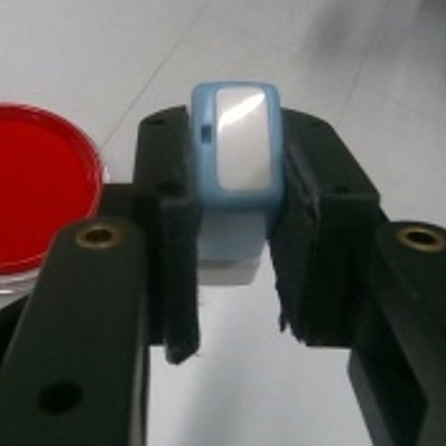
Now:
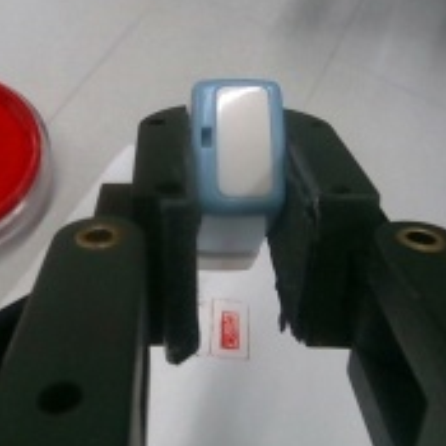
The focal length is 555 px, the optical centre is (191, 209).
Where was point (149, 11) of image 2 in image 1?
[182, 40]
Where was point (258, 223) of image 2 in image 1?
on the gripper
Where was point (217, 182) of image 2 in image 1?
moved
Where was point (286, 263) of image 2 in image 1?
on the gripper
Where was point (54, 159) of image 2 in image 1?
hidden
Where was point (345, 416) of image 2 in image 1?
hidden
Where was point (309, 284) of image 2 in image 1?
on the gripper
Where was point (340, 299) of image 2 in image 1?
on the gripper
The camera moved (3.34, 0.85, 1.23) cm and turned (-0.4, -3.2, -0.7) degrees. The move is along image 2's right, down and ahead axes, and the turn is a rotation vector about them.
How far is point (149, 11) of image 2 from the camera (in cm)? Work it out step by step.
In image 1: (182, 40)
Lens distortion: small
With the camera's turn undone = (182, 40) rotated by (0.4, 3.2, 0.7) degrees = (215, 36)
Disparity in x = 215 − 149 = 66 px
Pixels from centre = 215 − 191 = 24 px
Depth = (focal length × move right − pixels from centre × move ahead) / disparity = (555 × 3.34 − 24 × 1.23) / 66 = (1853.7 − 29.52) / 66 = 1824.18 / 66 = 27.6 cm
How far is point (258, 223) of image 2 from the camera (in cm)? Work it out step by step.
In image 1: it moves with the camera, so can't triangulate
Depth by eye ≈ 10.4 cm
